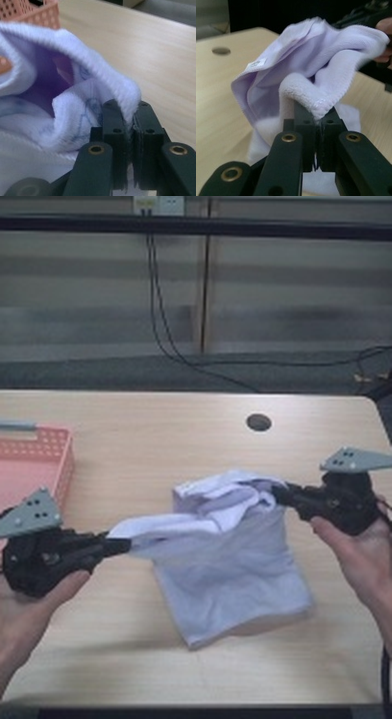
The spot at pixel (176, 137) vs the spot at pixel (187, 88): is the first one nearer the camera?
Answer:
yes
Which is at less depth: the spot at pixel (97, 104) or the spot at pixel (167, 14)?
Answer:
the spot at pixel (97, 104)
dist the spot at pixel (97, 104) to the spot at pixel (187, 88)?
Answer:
around 224 millimetres
